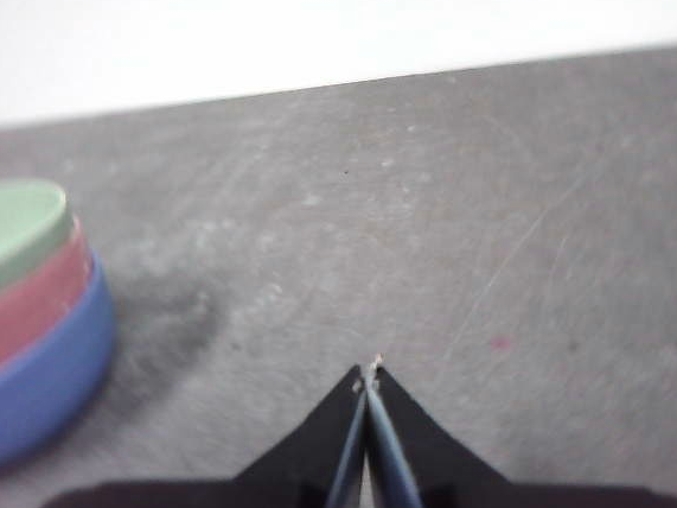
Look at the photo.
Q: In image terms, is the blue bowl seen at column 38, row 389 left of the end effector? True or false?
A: true
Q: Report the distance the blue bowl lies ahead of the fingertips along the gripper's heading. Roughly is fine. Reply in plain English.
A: 5 in.
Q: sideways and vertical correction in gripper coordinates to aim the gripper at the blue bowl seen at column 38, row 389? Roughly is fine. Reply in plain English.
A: Move the gripper 6 in left and 3 in down.
